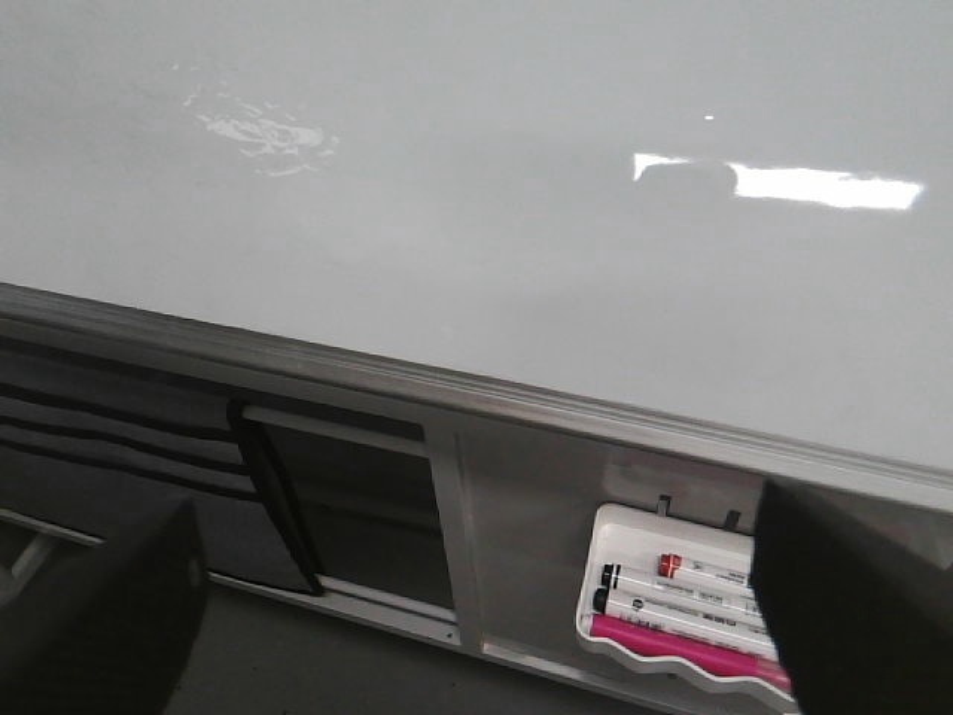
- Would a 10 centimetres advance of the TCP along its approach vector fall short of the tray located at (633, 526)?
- Yes
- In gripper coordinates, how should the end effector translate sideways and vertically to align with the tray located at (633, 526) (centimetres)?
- Right: 9.7 centimetres, down: 19.6 centimetres
